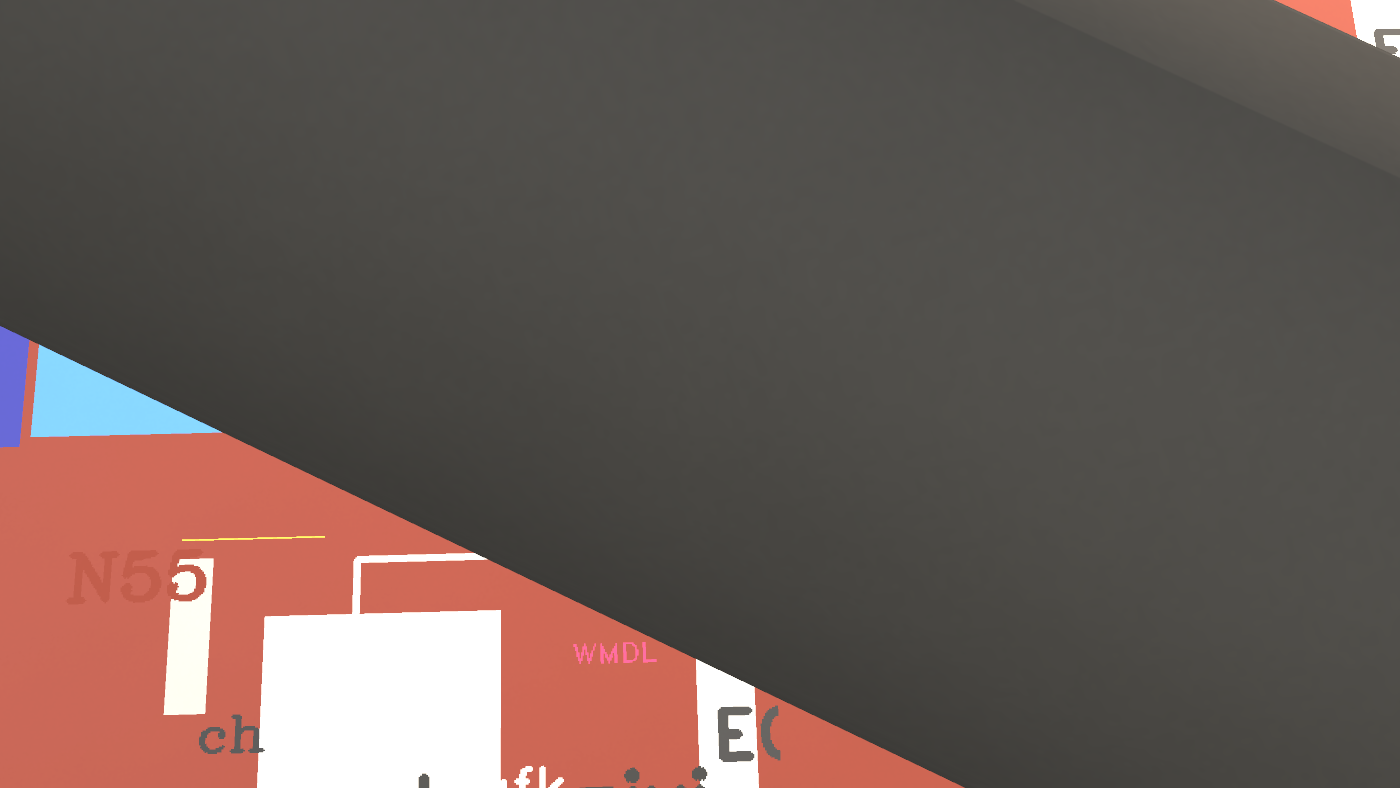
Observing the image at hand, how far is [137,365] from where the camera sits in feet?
0.430

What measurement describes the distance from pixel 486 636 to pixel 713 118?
0.376 meters

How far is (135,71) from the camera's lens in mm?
118

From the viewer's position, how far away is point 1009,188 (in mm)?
115

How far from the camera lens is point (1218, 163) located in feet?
0.385

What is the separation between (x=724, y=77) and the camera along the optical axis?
116mm

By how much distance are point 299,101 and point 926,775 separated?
373 mm

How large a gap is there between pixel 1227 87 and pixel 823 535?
31mm

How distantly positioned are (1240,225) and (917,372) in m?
0.018

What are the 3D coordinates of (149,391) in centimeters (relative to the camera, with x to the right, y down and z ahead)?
(-3.3, 0.0, 13.9)

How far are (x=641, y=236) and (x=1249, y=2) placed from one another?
0.122 ft

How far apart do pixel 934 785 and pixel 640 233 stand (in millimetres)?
370

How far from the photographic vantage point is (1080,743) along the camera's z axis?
0.123 m

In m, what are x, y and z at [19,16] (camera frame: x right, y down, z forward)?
(-0.035, -0.019, 0.119)

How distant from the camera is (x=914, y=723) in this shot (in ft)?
0.419

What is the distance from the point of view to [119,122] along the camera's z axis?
12.0cm

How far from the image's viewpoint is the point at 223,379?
0.422 ft

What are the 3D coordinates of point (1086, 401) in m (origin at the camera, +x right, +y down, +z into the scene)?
(0.019, 0.000, 0.115)
